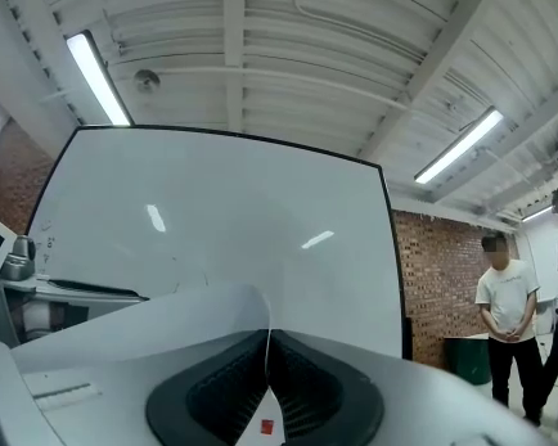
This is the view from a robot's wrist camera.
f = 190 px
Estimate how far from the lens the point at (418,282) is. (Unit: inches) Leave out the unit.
93.7
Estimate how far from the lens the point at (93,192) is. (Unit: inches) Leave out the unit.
16.9
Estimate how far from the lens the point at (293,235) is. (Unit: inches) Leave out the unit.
20.7
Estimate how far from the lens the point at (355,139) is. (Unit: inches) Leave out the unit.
84.9
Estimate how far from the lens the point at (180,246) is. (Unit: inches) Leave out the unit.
17.3
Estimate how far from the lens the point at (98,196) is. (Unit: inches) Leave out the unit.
16.9
